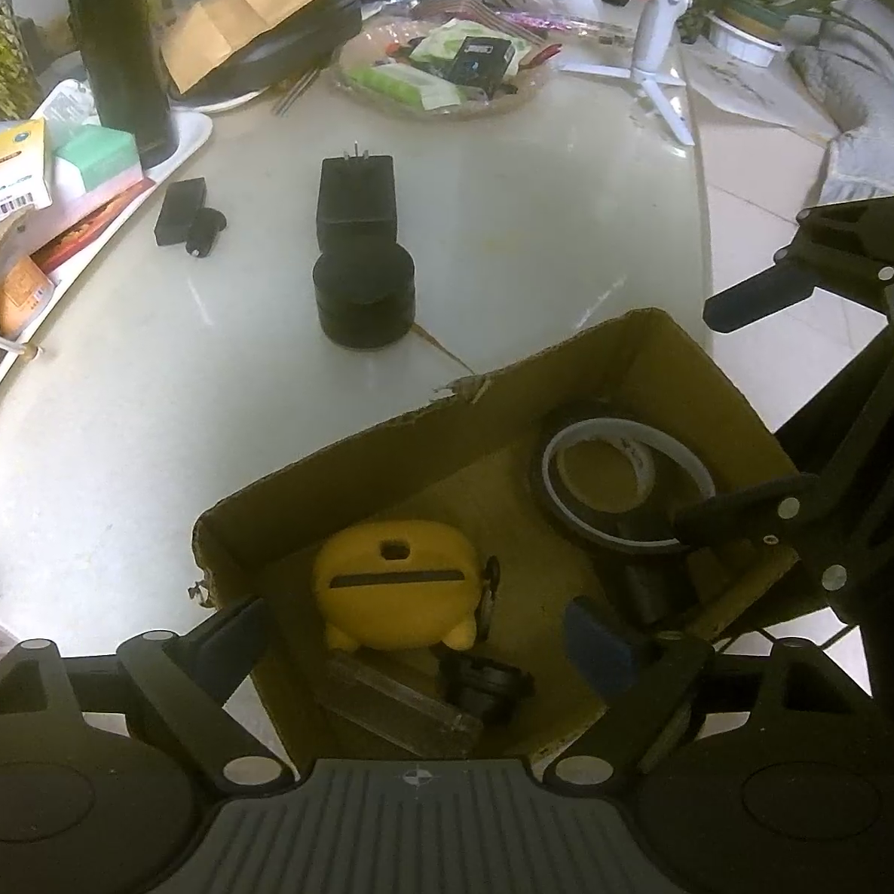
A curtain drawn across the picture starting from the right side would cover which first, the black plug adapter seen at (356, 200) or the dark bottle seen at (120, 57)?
the black plug adapter

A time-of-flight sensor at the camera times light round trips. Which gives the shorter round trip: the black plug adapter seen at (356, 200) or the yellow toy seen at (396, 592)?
the yellow toy

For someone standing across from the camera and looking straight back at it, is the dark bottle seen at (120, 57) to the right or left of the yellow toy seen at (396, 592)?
right

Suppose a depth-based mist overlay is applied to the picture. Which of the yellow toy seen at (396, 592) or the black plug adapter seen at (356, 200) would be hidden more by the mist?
the black plug adapter

